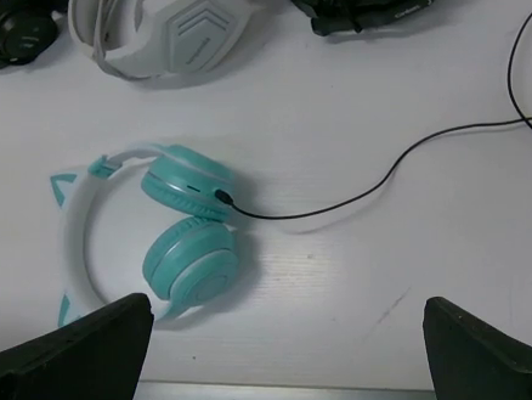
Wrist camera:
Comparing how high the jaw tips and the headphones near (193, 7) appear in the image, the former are lower.
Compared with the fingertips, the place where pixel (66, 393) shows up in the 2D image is lower.
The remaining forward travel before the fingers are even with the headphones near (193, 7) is 13.6 in.
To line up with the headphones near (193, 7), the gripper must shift left.
